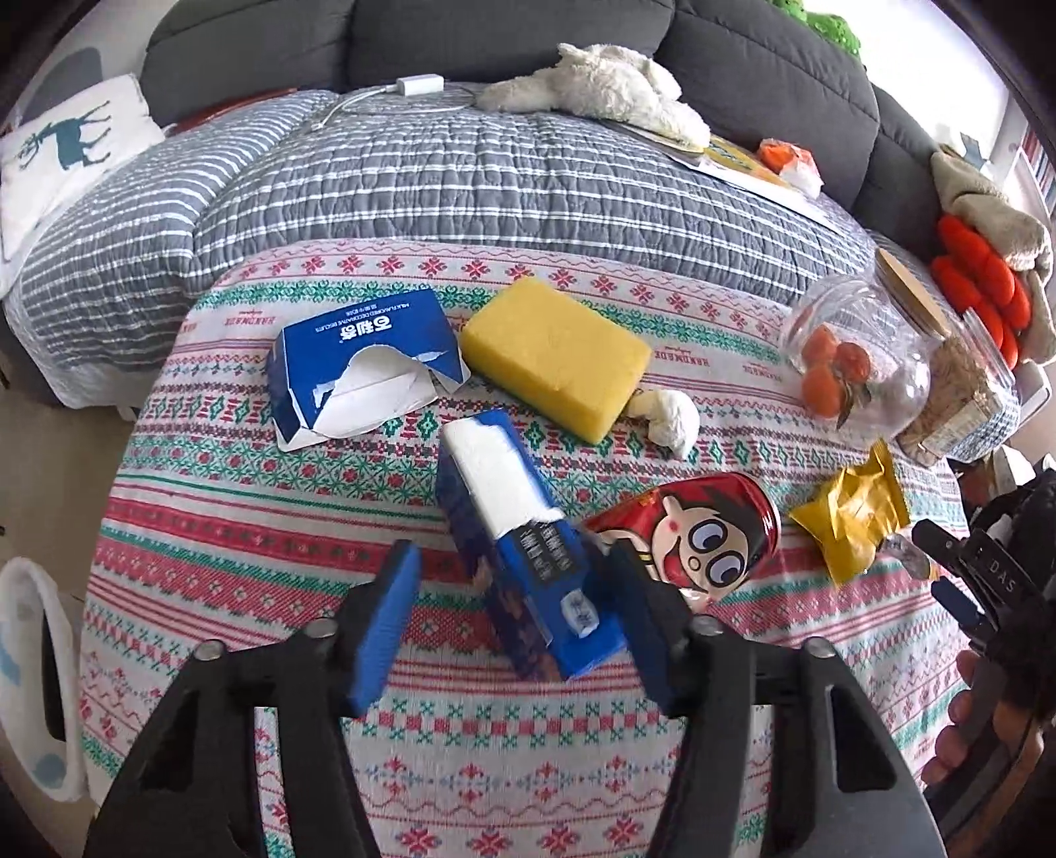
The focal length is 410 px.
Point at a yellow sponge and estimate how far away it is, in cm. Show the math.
Pixel: (555, 357)
Opposite edges: (483, 307), (628, 400)
Size in the image = √((628 - 483)² + (400 - 307)²) = 172 px
Physical size ≈ 8.6 cm
Distance = focal length × physical size / size in the image = 410 × 8.6 / 172 = 20.5 cm
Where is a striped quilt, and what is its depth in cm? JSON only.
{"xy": [462, 177], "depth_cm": 26.2}
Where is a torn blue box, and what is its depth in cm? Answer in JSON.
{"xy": [360, 369], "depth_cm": 18.9}
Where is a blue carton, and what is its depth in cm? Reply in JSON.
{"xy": [528, 560], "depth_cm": 11.3}
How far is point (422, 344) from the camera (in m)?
0.20
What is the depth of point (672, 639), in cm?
7.1
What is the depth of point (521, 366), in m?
0.19
